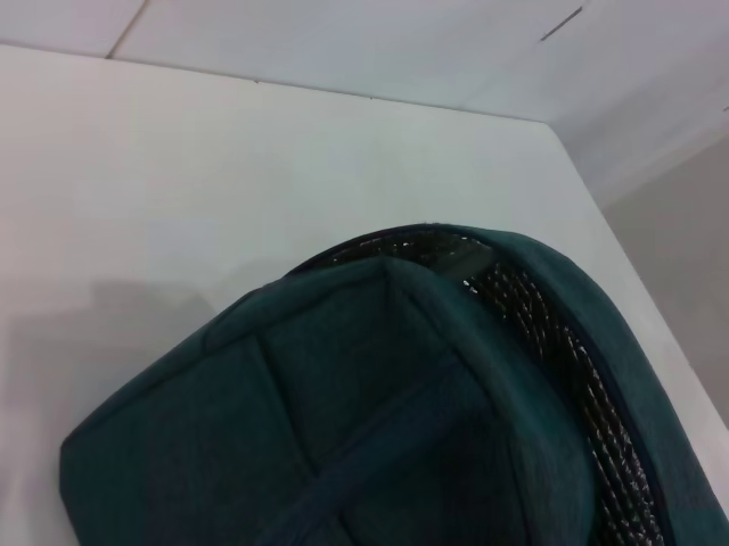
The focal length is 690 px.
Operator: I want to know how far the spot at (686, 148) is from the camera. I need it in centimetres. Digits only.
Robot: 141.6
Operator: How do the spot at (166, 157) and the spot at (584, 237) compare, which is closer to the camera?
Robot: spot at (166, 157)
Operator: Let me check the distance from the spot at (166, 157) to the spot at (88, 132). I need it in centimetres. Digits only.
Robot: 4.5
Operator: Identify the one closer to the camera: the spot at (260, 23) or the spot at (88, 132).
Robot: spot at (88, 132)
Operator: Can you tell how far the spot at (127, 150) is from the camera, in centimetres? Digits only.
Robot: 38.0
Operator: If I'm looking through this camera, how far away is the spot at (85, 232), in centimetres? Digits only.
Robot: 33.9
